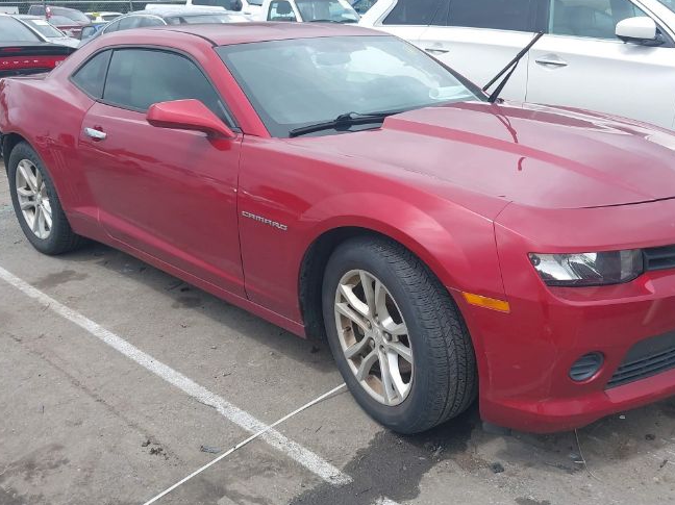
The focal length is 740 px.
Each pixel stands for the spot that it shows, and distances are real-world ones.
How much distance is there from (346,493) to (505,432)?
2.25ft

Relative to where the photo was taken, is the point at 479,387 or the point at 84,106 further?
the point at 84,106

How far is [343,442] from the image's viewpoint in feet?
9.41

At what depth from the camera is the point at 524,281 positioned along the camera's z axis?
7.58 feet

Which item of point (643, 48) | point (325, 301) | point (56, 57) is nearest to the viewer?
point (325, 301)

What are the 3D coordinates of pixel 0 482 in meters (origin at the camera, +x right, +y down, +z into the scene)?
(-1.21, 0.83, 2.75)

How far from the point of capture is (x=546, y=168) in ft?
8.78

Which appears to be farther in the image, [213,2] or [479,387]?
[213,2]

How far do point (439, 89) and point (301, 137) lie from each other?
3.53 feet

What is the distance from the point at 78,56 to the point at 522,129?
2974 mm

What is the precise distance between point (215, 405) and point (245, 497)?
0.67m

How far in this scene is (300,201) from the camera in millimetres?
2972

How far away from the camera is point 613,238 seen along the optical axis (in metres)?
2.33

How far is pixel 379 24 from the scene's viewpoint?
6.85 m

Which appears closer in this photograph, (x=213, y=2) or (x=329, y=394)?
(x=329, y=394)

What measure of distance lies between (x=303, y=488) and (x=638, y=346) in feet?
4.06

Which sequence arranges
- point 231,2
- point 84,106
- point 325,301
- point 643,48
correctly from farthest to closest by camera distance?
point 231,2
point 643,48
point 84,106
point 325,301

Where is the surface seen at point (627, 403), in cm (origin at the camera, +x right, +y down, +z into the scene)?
(98, 51, 245)

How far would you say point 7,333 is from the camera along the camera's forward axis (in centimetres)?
400

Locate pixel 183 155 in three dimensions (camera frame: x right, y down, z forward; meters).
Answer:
(-0.73, -0.46, 3.54)

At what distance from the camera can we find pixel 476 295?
2388 mm

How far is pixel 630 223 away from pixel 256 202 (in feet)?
5.01

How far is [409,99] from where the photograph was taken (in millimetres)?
3715
